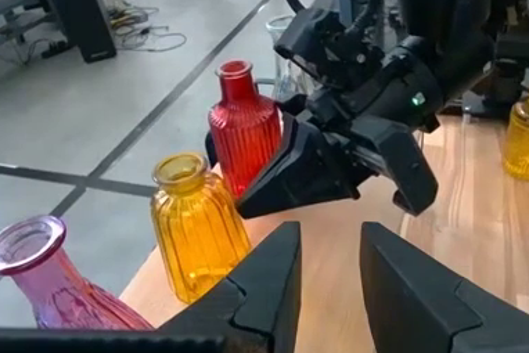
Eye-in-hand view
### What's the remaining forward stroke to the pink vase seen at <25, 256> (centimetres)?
7.0 centimetres

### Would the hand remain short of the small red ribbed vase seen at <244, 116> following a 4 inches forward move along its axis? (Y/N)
Y

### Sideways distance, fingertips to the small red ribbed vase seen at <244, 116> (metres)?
left by 0.052 metres

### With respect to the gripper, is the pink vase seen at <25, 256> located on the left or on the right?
left

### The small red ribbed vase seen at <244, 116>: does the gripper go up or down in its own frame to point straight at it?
down

